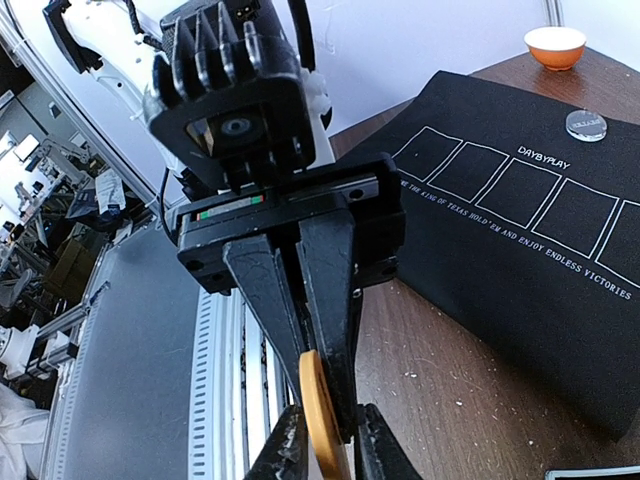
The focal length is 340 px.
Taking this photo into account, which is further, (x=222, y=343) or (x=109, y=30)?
(x=222, y=343)

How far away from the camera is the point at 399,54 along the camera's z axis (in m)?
0.584

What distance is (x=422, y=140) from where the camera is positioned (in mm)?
477

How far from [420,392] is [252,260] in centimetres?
22.6

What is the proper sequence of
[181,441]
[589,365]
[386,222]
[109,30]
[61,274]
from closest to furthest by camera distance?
1. [386,222]
2. [589,365]
3. [109,30]
4. [181,441]
5. [61,274]

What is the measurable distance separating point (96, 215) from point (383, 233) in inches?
32.75

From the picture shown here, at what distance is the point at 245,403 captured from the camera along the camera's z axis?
1.115ft

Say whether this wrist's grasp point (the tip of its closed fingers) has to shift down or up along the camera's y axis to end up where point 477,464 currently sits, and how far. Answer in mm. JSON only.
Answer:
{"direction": "down", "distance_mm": 125}

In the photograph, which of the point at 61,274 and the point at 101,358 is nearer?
the point at 101,358

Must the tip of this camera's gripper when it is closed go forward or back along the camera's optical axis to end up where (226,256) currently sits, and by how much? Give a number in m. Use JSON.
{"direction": "forward", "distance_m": 0.033}

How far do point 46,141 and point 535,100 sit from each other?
4.945ft

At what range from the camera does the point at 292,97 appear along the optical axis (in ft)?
0.231

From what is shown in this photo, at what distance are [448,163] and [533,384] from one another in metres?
0.296

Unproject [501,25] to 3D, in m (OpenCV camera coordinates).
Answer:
(0.373, -0.447, 0.551)

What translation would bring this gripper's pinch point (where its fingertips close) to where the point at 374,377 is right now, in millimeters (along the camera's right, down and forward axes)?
(46, 78, 208)

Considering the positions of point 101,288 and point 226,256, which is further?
point 101,288

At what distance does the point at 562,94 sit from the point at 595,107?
0.210 ft

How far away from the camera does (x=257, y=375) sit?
35.7 cm

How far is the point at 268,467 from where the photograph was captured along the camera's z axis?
61 millimetres

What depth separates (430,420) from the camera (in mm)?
250

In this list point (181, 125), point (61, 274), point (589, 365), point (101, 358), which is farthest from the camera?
point (61, 274)

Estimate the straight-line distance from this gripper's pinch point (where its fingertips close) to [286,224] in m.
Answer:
0.072

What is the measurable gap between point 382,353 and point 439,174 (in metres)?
0.240

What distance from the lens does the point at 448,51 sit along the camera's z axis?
0.586 meters

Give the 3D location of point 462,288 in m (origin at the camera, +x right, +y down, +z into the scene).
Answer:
(0.132, 0.049, 0.305)

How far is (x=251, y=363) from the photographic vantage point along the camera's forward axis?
37.2cm

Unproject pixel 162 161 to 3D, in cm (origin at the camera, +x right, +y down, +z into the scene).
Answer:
(-35.6, -16.7, 67.5)
